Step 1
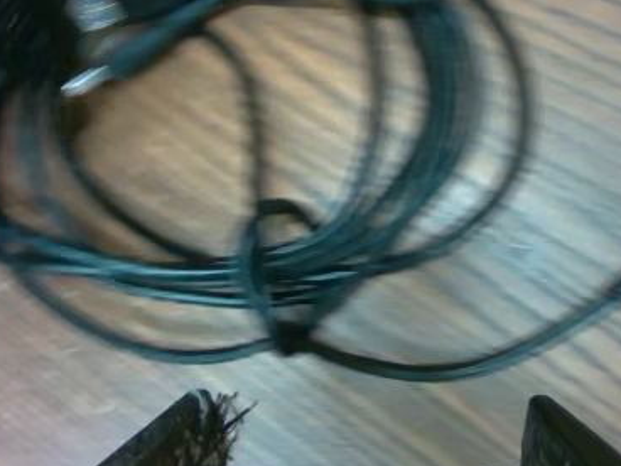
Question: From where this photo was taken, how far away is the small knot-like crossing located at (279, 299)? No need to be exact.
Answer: 18 cm

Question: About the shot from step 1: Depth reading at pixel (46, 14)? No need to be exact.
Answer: 16 cm

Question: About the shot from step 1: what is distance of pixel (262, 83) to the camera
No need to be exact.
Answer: 19 cm

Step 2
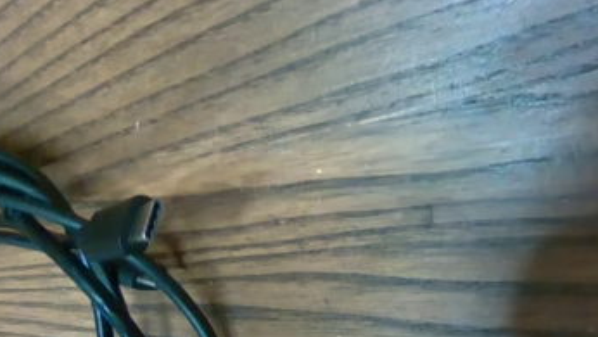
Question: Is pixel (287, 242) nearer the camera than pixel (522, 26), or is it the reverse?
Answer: Pixel (522, 26)

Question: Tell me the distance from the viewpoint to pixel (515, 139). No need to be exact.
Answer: 11 cm

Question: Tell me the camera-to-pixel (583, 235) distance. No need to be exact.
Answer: 11 cm

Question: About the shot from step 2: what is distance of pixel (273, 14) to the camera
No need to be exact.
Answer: 13 cm

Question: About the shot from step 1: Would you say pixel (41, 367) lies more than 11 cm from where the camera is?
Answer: Yes

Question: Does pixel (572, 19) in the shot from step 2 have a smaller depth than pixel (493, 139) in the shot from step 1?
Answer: Yes

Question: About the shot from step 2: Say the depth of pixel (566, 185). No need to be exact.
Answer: 11 cm

